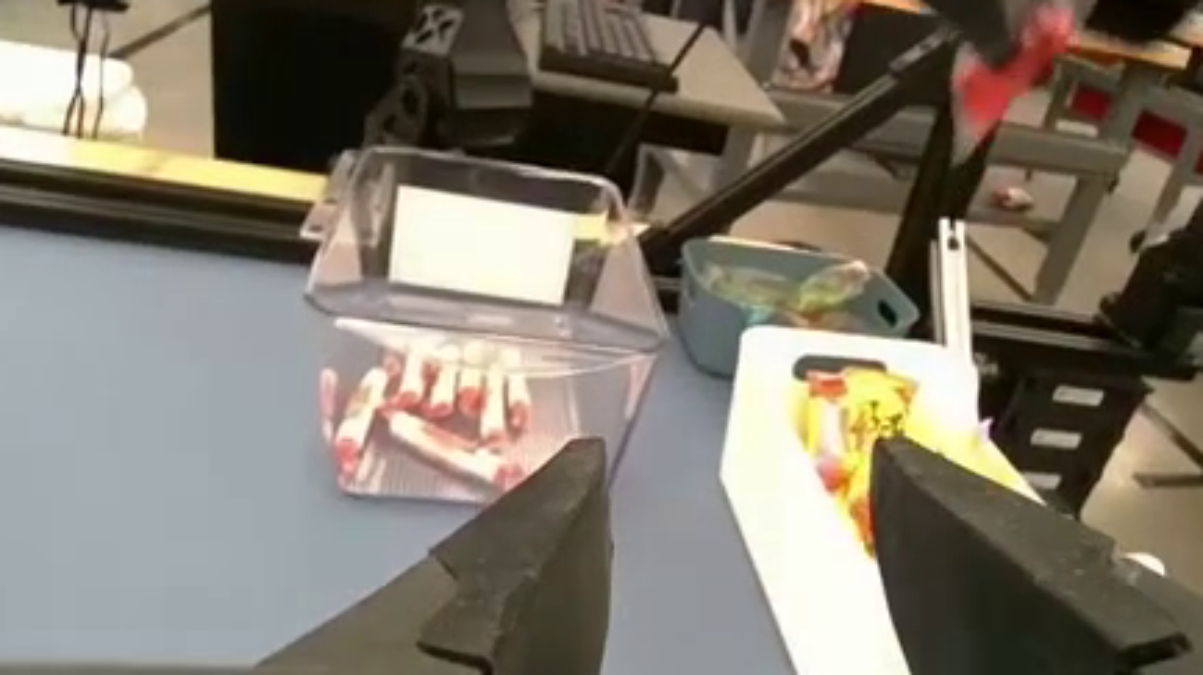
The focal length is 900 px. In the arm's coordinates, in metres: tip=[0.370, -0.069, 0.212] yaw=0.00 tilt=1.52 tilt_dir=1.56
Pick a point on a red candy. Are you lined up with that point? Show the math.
Red candy: pixel (1009, 76)
Where the gripper would land if lowered vertically: below the picture
Error right in the picture ≈ 0.083 m
Error up in the picture ≈ 0.177 m
Picture right, in the arm's axes = (cos(yaw), sin(yaw)) = (cos(0.00), sin(0.00)) = (1.000, 0.000)
Picture up, in the arm's axes = (-sin(yaw), cos(yaw)) = (0.000, 1.000)
Move = error right * picture right + error up * picture up = 0.083 * (1.000, 0.000) + 0.177 * (0.000, 1.000) = (0.083, 0.177) m
Target = tip + move = (0.370, -0.069) + (0.083, 0.177) = (0.453, 0.108) m
Distance to move = sqrt(0.083^2 + 0.177^2) = 0.195 m
Lined up (within 0.02 m)? 0.195 >= 0.02, so no
